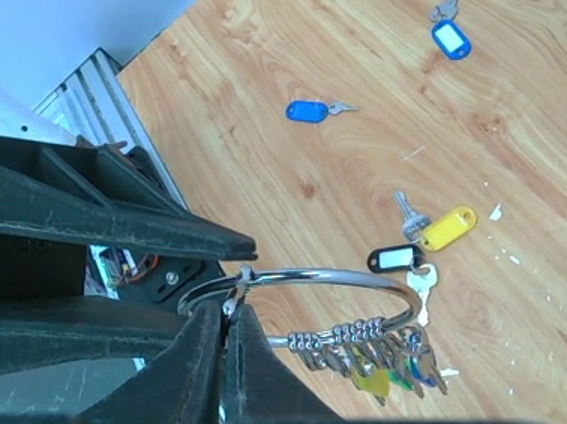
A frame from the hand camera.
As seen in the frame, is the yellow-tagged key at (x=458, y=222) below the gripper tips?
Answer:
No
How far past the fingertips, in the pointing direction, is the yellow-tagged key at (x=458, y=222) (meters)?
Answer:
About 0.241 m
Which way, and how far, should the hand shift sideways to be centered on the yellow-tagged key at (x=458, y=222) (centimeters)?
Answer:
17.6 cm right
